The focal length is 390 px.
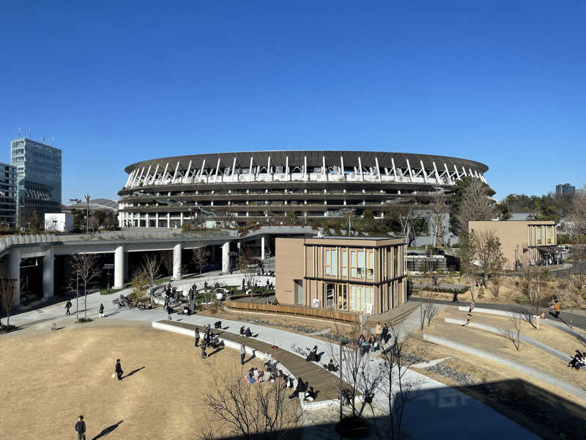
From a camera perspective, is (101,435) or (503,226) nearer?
(101,435)

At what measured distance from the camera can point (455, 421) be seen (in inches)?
610

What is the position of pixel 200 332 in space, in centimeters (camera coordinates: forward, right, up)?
(2825, -664, -806)

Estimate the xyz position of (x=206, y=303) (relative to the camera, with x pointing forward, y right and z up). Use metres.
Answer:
(37.72, -8.31, -8.03)

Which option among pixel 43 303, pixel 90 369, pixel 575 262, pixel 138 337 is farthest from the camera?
pixel 575 262

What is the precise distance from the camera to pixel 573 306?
34875mm

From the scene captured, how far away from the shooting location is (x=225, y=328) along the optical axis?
29.8 metres

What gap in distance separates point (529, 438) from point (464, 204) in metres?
61.6

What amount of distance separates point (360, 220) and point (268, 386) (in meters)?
58.4

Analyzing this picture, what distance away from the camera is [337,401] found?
1719cm

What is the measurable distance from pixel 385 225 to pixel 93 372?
58883mm

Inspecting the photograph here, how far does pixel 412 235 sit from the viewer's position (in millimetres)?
71062

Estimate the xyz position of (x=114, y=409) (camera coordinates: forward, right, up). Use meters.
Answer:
(17.73, -8.03, -8.52)

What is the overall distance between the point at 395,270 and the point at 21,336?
29.2m

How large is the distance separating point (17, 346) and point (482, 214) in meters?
68.9

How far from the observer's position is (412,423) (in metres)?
15.3

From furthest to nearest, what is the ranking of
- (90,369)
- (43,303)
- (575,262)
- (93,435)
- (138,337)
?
(575,262) → (43,303) → (138,337) → (90,369) → (93,435)

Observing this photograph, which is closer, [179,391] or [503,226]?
[179,391]

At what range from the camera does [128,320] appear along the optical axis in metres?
33.0

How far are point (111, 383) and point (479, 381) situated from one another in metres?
18.6

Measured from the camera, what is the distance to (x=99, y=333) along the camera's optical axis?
29.0m

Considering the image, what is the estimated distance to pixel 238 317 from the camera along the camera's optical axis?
33.3 m

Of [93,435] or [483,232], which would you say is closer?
[93,435]
